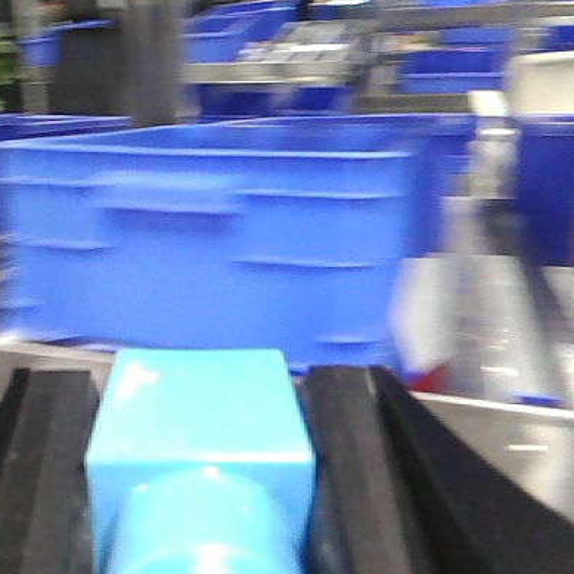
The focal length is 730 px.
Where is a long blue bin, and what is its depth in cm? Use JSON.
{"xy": [211, 235], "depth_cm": 53.4}
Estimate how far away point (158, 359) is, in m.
0.115
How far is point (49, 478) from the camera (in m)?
0.085
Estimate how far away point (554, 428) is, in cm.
45.9
